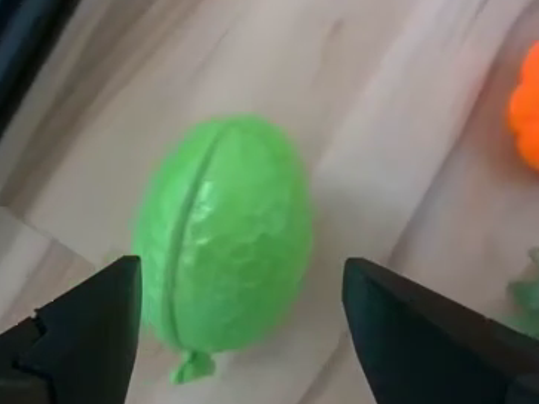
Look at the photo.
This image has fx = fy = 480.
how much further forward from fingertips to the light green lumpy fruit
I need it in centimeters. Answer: 1.2 cm along the approach axis.
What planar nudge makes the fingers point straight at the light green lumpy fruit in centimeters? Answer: Move 0.4 cm to the left and 0.8 cm up.
